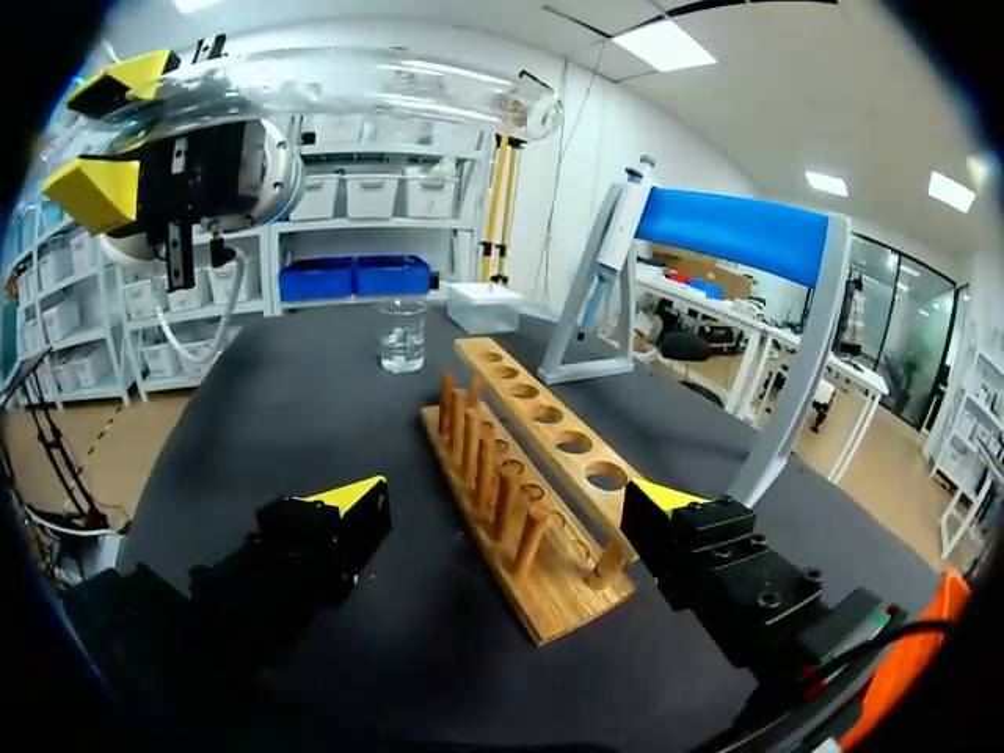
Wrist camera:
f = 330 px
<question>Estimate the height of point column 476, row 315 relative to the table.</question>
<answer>Its height is 3.0 centimetres.</answer>
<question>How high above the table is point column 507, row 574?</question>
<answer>Its height is 1.6 centimetres.</answer>
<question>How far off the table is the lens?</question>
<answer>The camera is at 19.6 centimetres.</answer>
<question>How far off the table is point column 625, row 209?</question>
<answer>Its height is 22.8 centimetres.</answer>
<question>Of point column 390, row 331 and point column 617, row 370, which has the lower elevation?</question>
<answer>Point column 617, row 370 is lower.</answer>
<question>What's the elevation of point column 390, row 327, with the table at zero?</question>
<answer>It's 6.1 centimetres up.</answer>
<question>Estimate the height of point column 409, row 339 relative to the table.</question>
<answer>It's 4.5 centimetres up.</answer>
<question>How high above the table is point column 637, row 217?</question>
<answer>Its height is 22.3 centimetres.</answer>
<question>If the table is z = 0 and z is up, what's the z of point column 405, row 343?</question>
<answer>It's 4.0 centimetres up.</answer>
